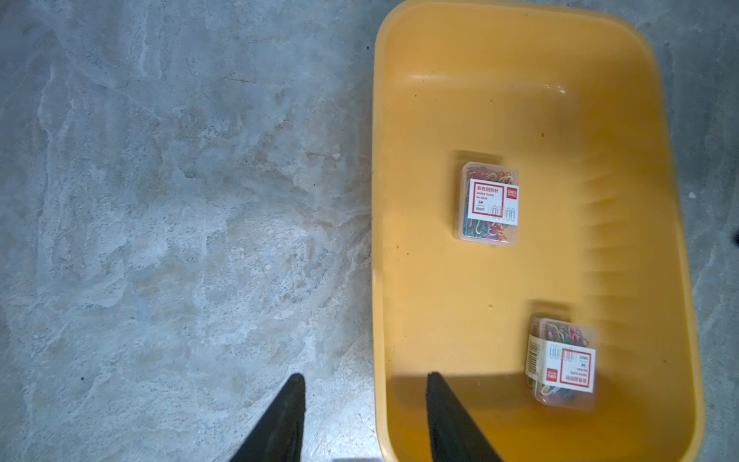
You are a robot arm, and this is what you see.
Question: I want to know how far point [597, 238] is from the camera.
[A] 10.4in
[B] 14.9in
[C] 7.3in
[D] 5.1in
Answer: [A]

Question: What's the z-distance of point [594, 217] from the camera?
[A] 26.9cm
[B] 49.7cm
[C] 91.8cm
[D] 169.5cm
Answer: [A]

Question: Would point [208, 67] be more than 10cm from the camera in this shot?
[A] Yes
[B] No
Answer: [A]

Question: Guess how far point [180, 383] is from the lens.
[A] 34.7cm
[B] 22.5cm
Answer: [B]

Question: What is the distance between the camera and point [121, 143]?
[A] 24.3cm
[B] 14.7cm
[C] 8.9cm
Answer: [A]

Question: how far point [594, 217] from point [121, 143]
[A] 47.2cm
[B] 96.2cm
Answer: [A]

